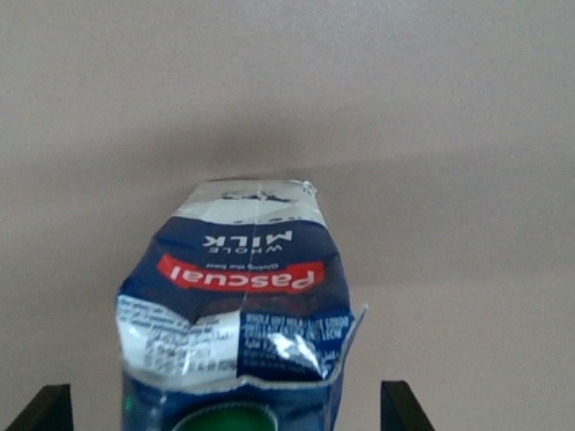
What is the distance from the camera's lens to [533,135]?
325mm

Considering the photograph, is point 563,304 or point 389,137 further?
point 563,304

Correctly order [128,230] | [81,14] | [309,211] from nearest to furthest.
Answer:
[309,211], [81,14], [128,230]

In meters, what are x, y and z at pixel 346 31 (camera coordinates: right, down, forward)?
(0.035, -0.109, 0.307)

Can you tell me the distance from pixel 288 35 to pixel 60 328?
25.6cm

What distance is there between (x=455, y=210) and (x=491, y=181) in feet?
0.09

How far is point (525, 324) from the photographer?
0.36m

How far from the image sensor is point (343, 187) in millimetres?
336

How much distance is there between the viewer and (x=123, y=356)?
0.469 ft

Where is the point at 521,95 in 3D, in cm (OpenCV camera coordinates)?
(14.1, -7.2, 31.8)

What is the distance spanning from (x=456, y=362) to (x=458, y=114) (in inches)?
6.80

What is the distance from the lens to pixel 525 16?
304 millimetres

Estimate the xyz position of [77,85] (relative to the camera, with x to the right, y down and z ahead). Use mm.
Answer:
(-131, -81, 317)

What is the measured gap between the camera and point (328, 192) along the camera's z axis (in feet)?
1.10

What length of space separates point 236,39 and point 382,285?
185mm

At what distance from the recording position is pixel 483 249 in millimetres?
347

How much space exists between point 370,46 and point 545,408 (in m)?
0.28

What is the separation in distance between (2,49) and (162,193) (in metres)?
0.13

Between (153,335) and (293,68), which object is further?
(293,68)

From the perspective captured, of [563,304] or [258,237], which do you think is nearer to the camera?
[258,237]

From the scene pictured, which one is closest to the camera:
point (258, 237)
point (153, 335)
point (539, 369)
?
point (153, 335)

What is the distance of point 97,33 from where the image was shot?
30.8cm

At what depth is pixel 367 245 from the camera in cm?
34.7
